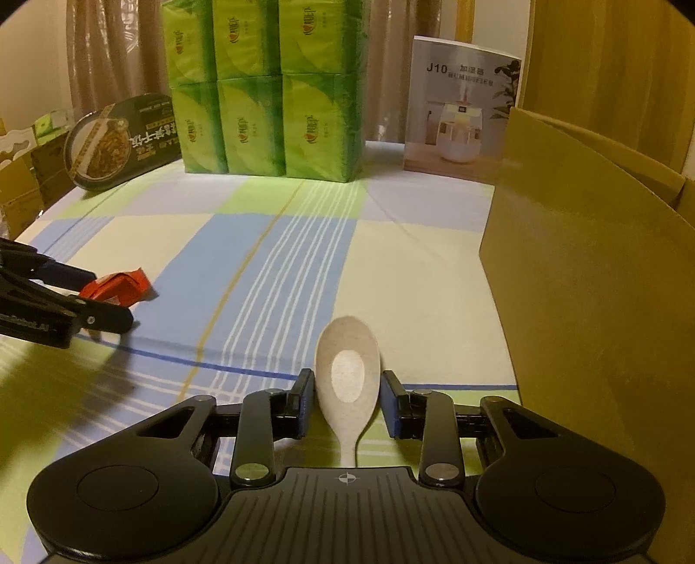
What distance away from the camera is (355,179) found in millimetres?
366

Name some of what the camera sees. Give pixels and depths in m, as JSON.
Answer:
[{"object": "pale spoon", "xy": [348, 365], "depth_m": 0.148}, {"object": "cardboard box", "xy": [587, 282], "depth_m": 0.103}]

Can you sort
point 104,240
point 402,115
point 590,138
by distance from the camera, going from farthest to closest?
1. point 402,115
2. point 104,240
3. point 590,138

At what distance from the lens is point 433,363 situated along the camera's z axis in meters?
0.179

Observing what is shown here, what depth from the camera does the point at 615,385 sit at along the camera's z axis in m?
0.079

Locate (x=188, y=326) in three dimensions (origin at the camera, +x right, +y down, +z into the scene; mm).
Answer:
(-102, 17, 194)

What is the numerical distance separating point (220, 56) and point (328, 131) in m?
0.165

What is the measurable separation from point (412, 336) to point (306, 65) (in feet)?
0.948

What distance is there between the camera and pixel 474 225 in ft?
0.980

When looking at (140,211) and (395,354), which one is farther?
(140,211)

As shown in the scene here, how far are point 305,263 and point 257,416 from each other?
0.571ft

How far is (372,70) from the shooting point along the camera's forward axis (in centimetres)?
102.2

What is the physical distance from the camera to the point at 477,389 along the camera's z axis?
165 millimetres

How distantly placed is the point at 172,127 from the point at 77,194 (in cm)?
19.5

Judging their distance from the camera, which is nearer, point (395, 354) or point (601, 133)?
point (395, 354)

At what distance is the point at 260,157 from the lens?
0.360m

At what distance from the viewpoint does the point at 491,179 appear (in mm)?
379

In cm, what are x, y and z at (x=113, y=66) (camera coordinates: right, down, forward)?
(-113.0, -113.8, 96.1)
